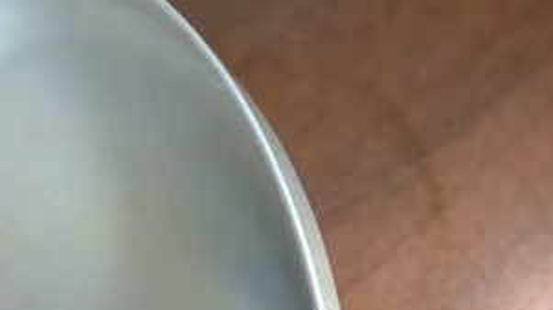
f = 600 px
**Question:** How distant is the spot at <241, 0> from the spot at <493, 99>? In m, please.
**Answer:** Around 0.126 m

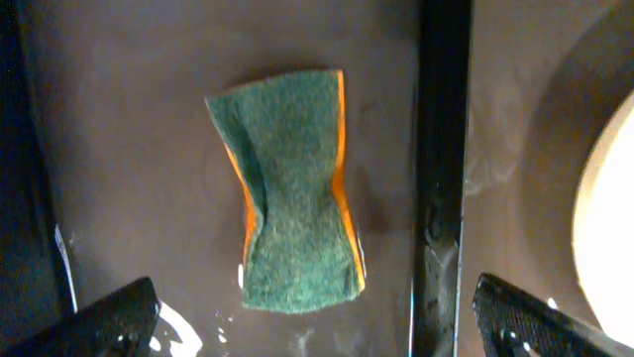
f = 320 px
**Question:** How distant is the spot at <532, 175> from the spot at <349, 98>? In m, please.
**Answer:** Around 0.092 m

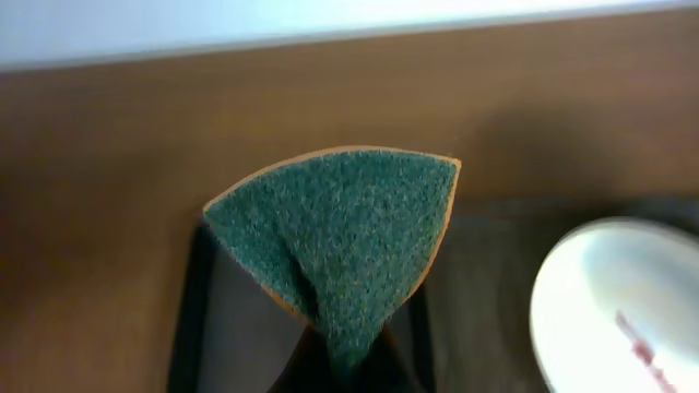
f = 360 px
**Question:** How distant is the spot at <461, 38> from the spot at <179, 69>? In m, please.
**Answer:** Around 0.362 m

